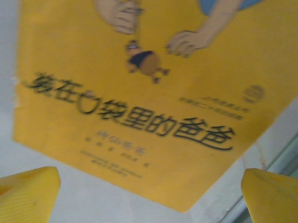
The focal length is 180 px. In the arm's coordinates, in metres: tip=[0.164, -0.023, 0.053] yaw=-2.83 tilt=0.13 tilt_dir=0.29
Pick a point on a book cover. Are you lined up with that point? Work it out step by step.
Book cover: at (140, 93)
Going straight down, the gripper lands at: (155, 148)
Gap right in the image ≈ -0.009 m
Gap up in the image ≈ 0.037 m
Image right, in the arm's axes = (cos(yaw), sin(yaw)) = (cos(-2.83), sin(-2.83)) = (-0.952, -0.307)
Image up, in the arm's axes = (-sin(yaw), cos(yaw)) = (0.307, -0.952)
Move = gap right · image right + gap up · image up = -0.009 · (-0.952, -0.307) + 0.037 · (0.307, -0.952) = (0.020, -0.032) m
Target = tip + move = (0.164, -0.023) + (0.020, -0.032) = (0.184, -0.055) m
Length of the move = √(0.020² + (-0.032)²) = 0.038 m
Lined up (within 0.02 m)? 0.038 ≥ 0.02, so no
